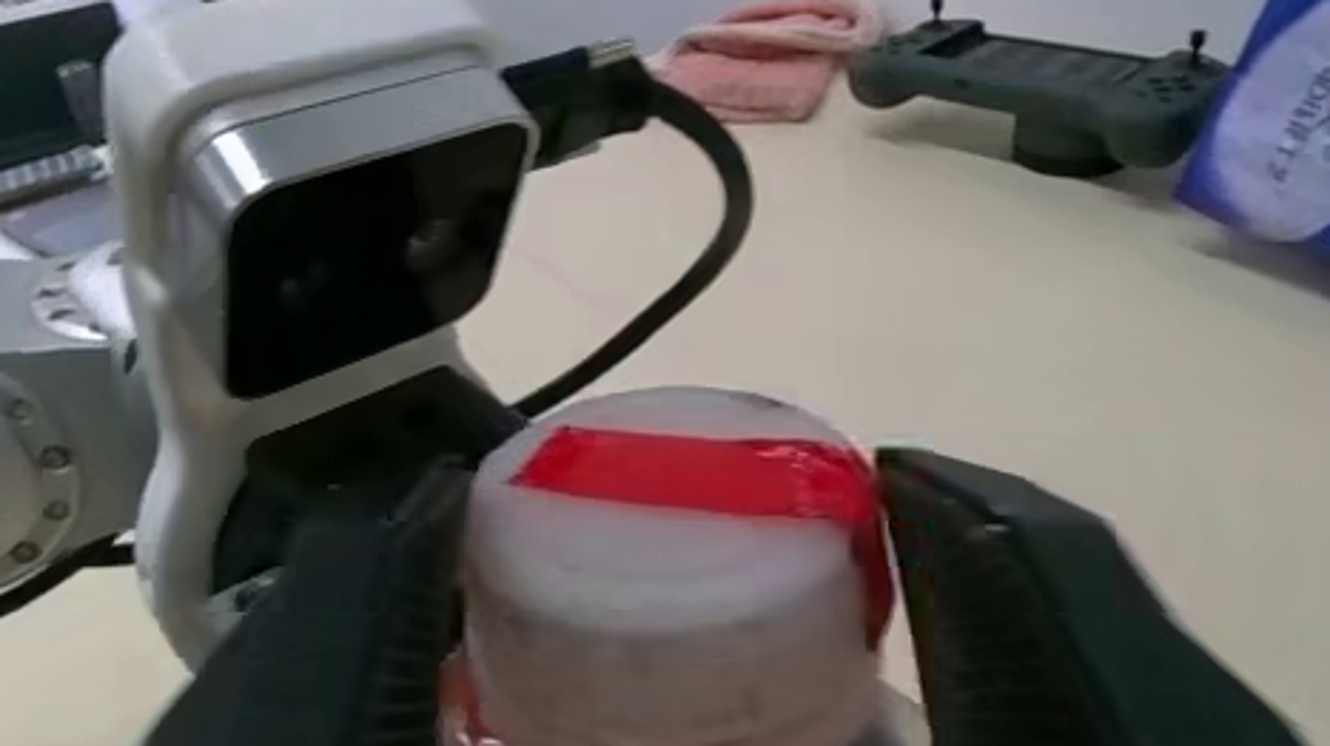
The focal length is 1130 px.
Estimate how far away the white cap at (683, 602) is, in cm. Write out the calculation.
Real span ≈ 3.4 cm
Edge pixels: (471, 602), (861, 602)
Span in pixels = 861 - 471 = 390 px
Depth = focal length × real span / span in pixels = 1130 × 3.4 / 390 = 9.9 cm
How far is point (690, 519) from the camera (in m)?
0.10
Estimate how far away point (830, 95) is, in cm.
78.4
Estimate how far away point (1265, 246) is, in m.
0.55
